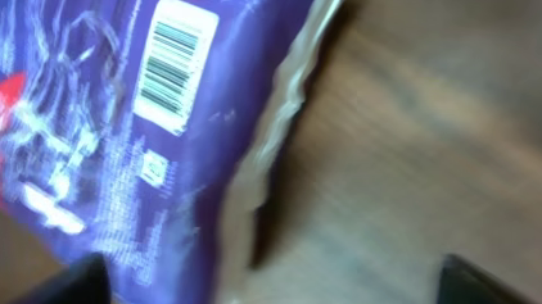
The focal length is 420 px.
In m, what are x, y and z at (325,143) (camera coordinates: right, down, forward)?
(0.020, -0.003, 0.153)

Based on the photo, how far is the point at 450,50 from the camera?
5.00 inches

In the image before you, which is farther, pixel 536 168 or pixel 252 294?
pixel 252 294

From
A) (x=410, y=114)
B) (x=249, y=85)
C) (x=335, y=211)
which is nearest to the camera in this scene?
(x=249, y=85)

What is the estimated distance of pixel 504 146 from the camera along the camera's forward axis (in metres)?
0.126

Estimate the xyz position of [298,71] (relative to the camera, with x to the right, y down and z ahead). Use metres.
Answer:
(0.008, -0.025, 0.126)

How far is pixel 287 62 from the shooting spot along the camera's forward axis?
119mm

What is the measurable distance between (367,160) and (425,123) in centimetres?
2.4

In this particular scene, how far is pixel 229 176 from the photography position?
0.423 feet

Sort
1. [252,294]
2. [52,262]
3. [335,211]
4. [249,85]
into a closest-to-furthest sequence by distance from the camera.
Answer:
[249,85] < [335,211] < [252,294] < [52,262]

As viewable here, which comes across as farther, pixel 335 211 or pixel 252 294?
pixel 252 294

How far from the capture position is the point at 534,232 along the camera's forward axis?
12.7 centimetres

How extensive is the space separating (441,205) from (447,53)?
5.0 centimetres

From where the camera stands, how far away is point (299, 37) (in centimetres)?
11.7

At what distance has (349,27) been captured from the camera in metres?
0.140

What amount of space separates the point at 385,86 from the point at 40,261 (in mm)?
238

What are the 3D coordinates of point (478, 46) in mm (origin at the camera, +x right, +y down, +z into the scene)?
(63, -32, 123)

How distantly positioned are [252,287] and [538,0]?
0.489ft

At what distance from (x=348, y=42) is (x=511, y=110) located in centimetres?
5.5

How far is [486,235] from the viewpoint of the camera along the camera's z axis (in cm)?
13.4

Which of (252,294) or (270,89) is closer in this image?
(270,89)

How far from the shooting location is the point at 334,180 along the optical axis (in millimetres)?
155

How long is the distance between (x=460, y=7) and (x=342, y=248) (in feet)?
0.305
